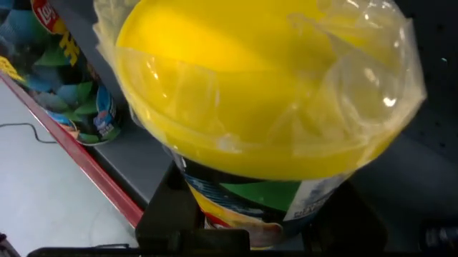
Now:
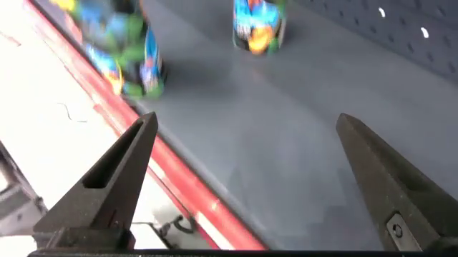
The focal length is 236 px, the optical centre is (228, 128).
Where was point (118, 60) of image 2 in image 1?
[70, 117]
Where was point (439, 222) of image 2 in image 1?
on the gripper
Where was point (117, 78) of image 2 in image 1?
[72, 131]
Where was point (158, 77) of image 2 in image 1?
[113, 123]
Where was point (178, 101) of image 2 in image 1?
[132, 146]
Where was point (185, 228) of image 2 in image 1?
hidden
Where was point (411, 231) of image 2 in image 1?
on the gripper
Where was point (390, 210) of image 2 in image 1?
on the gripper
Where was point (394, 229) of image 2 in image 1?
on the gripper
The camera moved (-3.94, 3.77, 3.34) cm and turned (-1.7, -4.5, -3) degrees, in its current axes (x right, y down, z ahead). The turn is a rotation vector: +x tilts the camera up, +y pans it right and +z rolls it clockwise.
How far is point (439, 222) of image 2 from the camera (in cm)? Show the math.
Match in image 1: it moves with the camera, so can't triangulate
Depth: about 6.5 cm
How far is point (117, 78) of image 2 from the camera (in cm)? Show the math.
Match in image 1: (72, 131)
Lens distortion: small
Corrected for the turn = (72, 131) rotated by (1.7, 4.5, 3) degrees = (98, 117)
Disparity in y = 117 - 78 = 39 px
Pixels from centre = 117 - 128 = -11 px
Depth = (focal length * move down - pixels from centre * move ahead) / disparity = (236 * 3.77 - (-11) * 3.34) / 39 = (889.72 - (-36.74)) / 39 = 926.46 / 39 = 23.8 cm
